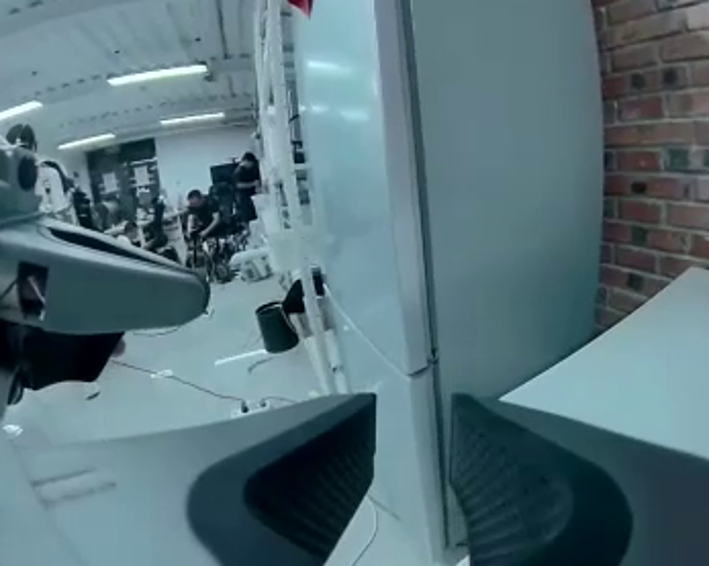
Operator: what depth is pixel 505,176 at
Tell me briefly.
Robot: Close to 405 millimeters.
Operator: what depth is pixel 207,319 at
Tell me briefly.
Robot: Close to 2436 millimeters.
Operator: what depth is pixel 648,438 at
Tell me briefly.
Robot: Close to 178 millimeters.
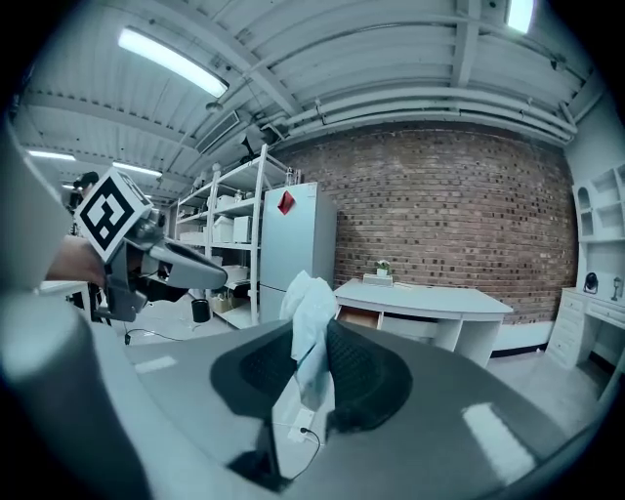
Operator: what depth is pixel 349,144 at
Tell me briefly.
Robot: Close to 1496 millimeters.
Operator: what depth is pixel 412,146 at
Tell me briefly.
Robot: Close to 1183 millimeters.
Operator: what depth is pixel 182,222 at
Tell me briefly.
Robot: Close to 2268 millimeters.
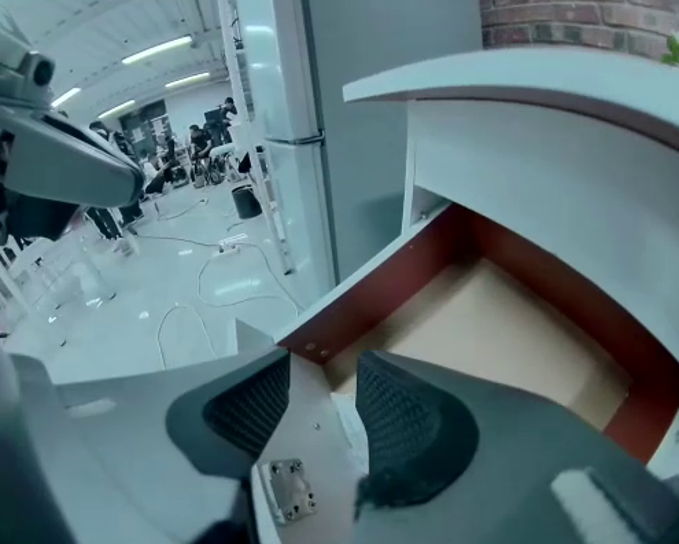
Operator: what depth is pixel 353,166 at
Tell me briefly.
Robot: Close to 360 millimeters.
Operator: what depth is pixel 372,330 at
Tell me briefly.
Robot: Close to 276 millimeters.
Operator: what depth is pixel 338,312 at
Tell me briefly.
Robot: Close to 230 millimeters.
